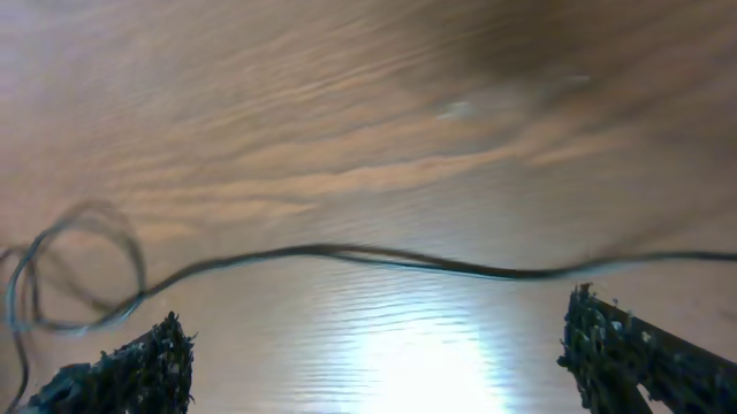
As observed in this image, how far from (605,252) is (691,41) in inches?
4.76

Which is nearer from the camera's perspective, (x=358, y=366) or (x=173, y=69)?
(x=358, y=366)

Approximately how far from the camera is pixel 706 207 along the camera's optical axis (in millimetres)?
199

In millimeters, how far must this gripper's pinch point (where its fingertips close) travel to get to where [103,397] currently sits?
55

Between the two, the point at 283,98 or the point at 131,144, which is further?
the point at 131,144

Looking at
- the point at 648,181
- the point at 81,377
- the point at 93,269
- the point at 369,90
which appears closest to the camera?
the point at 81,377

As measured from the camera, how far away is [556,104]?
0.218 metres

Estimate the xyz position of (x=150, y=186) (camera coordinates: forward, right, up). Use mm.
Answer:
(313, -181, 15)

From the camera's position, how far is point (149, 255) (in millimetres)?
317

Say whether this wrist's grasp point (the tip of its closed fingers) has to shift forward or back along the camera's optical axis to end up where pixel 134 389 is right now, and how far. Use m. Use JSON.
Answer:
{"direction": "back", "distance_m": 0.019}

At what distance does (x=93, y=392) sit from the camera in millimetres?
65

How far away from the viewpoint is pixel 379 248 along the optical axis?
25.5 cm

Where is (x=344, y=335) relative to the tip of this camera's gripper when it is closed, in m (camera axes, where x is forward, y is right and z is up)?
(0.170, -0.014, -0.058)

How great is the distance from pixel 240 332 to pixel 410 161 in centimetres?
18.7

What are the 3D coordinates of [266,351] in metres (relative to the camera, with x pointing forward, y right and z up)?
(0.285, -0.076, -0.112)

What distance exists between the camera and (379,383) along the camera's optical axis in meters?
0.259

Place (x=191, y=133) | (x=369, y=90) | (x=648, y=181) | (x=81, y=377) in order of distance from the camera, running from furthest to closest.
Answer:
(x=191, y=133) > (x=369, y=90) > (x=648, y=181) > (x=81, y=377)

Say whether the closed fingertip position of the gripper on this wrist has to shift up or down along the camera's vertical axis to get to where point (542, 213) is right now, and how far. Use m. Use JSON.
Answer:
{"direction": "up", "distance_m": 0.030}

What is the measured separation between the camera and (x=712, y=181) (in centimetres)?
19.7

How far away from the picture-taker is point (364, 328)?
0.855 feet

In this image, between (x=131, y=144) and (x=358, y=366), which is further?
(x=131, y=144)

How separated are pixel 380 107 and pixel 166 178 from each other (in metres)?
0.189

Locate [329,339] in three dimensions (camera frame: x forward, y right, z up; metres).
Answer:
(0.269, -0.025, -0.097)

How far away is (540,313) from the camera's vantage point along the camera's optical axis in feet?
0.740

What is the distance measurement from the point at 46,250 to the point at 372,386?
0.336 m

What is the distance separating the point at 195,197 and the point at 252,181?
0.056 metres

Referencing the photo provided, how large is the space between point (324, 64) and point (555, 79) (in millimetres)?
149
